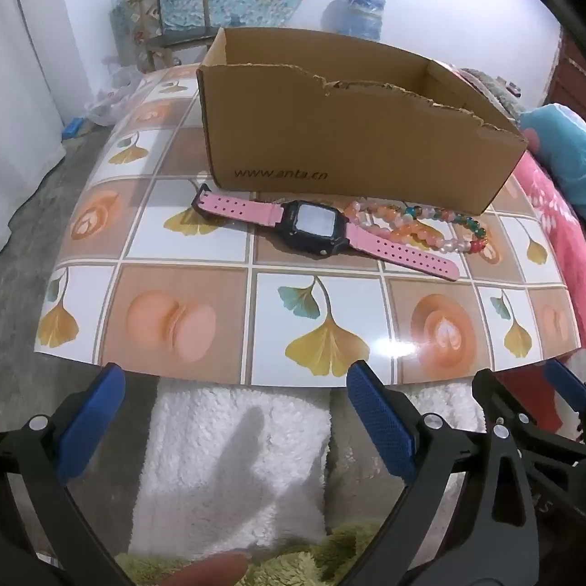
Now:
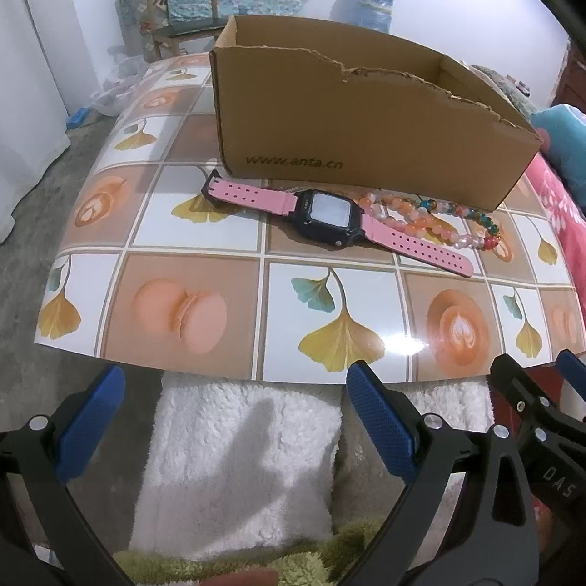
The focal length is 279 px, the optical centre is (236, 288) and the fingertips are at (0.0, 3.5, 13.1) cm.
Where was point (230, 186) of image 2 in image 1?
[219, 200]
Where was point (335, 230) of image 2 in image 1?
[320, 240]
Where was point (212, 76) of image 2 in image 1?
[200, 94]
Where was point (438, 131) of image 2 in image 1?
[421, 139]
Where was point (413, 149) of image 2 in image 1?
[397, 157]
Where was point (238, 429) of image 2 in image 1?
[228, 432]
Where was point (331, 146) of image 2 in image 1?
[316, 157]
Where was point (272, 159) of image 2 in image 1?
[259, 171]
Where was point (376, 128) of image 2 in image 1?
[359, 138]
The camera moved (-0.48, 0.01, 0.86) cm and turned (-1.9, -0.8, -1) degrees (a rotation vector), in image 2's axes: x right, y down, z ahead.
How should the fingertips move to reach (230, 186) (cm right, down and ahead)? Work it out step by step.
In image 1: (219, 200)
Lens distortion: small
Corrected for the turn = (219, 200) rotated by (1.9, 0.8, 1) degrees = (224, 190)
Shift in x = 224 - 230 = -6 px, too small to triangulate
Depth: about 19.6 cm
Right of the camera: about -0.4 cm
Down from the camera: about -7.5 cm
From the fingertips = (right, down, depth) - fingertips = (-0.4, -7.5, 19.6) - (0.0, 3.5, 13.1) = (-0.4, -11.0, 6.5) cm
Between the fingers? no
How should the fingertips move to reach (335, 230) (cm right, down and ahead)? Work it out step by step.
In image 1: (320, 240)
Lens distortion: small
Corrected for the turn = (320, 240) rotated by (1.9, 0.8, 1) degrees = (326, 232)
Shift in x = 326 - 335 = -9 px, too small to triangulate
Depth: about 17.3 cm
Right of the camera: about 6.5 cm
Down from the camera: about -3.8 cm
From the fingertips = (right, down, depth) - fingertips = (6.5, -3.8, 17.3) - (0.0, 3.5, 13.1) = (6.5, -7.3, 4.2) cm
Between the fingers? no
